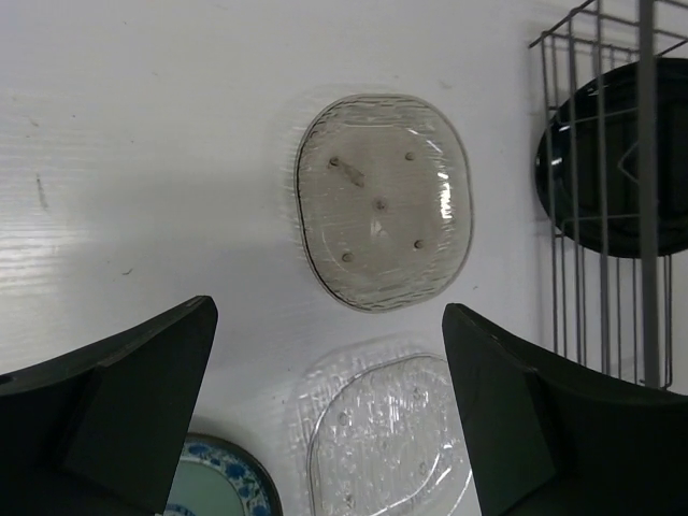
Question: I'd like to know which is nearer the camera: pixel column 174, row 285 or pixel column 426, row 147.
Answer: pixel column 174, row 285

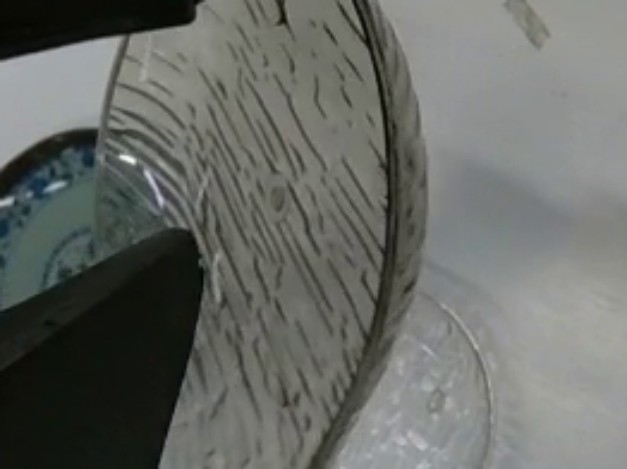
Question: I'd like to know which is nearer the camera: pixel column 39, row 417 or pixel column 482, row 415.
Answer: pixel column 39, row 417

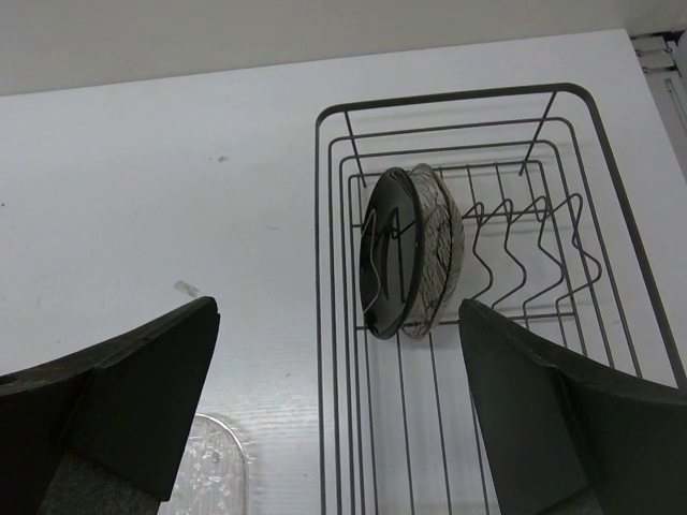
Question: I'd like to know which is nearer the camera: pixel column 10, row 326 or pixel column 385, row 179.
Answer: pixel column 385, row 179

